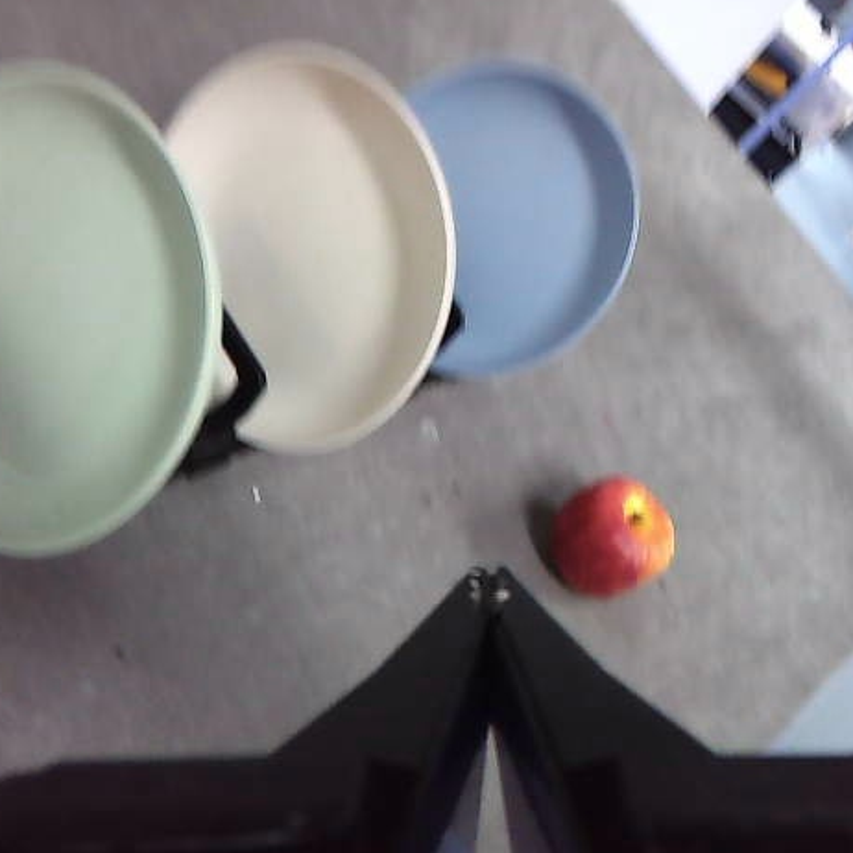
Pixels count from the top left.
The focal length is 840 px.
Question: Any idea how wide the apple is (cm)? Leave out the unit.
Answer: 8

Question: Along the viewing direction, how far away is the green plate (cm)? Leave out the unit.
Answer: 36

